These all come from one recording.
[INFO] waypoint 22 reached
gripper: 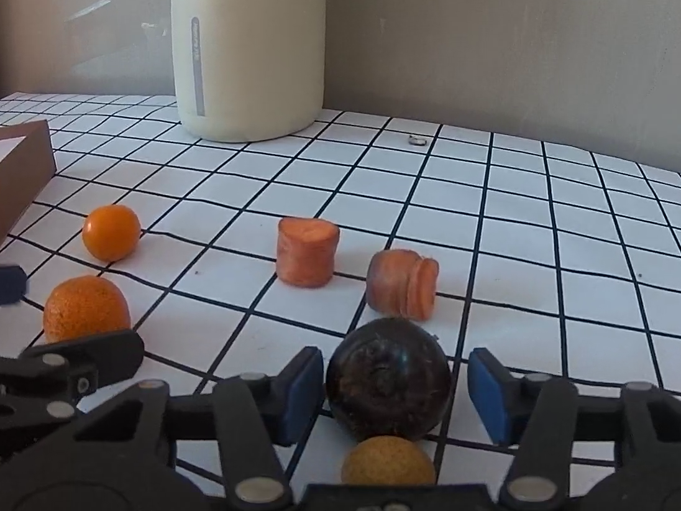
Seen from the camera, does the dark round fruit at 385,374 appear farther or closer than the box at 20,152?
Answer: Closer
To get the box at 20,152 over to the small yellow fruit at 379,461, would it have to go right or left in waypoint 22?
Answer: Right
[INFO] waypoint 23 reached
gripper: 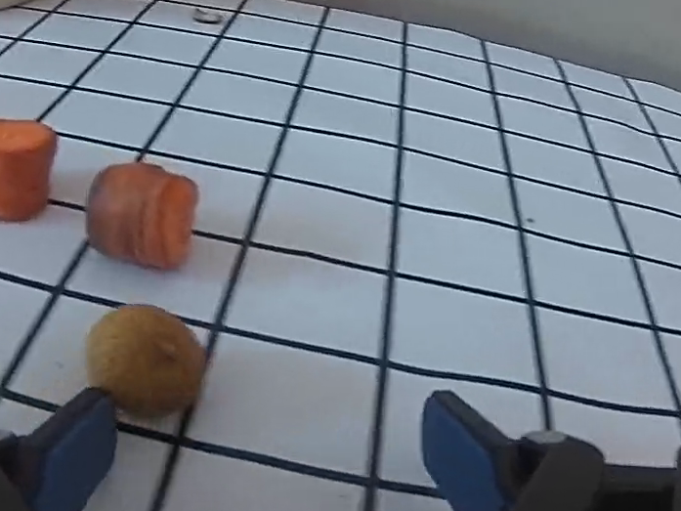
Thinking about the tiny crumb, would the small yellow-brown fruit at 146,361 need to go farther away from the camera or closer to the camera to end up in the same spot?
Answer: Farther
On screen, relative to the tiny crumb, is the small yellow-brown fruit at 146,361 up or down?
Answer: Down
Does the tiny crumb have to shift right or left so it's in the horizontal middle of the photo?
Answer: Right
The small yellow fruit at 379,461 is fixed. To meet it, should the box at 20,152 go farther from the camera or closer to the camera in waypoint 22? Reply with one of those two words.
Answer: Closer
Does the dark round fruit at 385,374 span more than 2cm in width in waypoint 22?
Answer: Yes
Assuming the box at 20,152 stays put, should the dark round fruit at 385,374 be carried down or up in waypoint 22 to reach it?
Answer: Up
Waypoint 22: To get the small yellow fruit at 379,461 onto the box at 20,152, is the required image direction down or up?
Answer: Up
